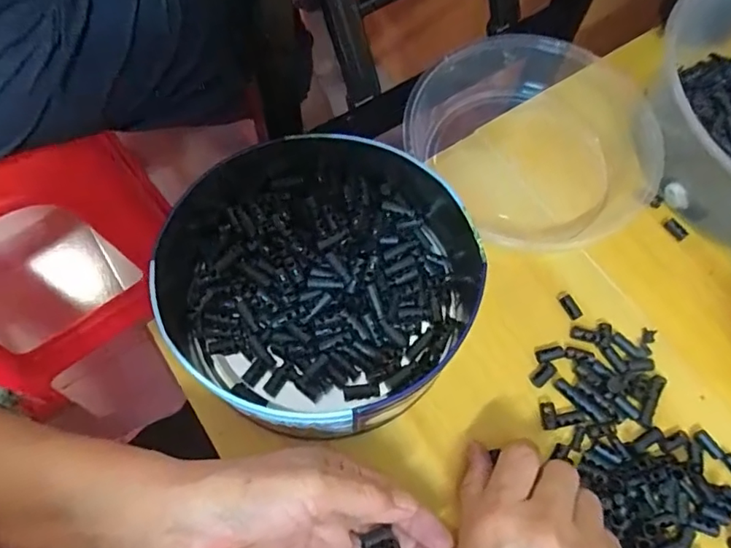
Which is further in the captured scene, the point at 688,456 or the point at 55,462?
the point at 688,456

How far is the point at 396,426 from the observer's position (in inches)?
13.77

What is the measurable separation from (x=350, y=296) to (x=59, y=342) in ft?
1.912

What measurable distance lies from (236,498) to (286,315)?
12.5cm

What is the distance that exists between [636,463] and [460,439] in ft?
0.367

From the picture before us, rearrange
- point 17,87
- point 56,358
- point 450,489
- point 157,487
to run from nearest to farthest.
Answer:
point 157,487, point 450,489, point 17,87, point 56,358

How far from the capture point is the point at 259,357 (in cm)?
35.7

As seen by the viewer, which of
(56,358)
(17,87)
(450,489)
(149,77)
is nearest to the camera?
(450,489)

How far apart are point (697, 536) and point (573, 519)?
0.362ft

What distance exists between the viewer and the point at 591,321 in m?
0.377

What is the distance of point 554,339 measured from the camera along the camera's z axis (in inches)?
14.79

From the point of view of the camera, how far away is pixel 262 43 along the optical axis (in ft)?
1.678

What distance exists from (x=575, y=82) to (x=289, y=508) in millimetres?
413

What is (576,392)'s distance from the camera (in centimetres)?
35.7

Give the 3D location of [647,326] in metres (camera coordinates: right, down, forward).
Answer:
(0.203, 0.038, 0.378)

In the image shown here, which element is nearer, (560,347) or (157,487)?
(157,487)

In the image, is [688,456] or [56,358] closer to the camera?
[688,456]

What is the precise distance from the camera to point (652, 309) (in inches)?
15.09

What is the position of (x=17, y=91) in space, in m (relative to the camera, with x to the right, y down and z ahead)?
(-0.291, -0.153, 0.440)

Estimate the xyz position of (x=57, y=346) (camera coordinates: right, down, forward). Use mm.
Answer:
(-437, 103, 745)

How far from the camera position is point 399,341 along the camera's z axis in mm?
362

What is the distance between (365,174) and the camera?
0.376 metres

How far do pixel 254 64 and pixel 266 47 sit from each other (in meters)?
0.025
